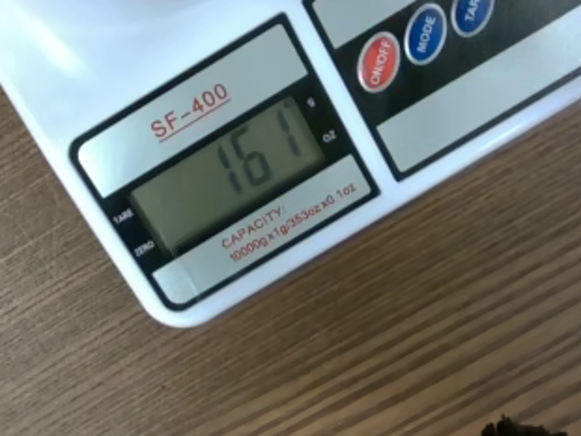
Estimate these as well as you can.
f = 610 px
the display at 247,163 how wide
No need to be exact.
0.02 metres
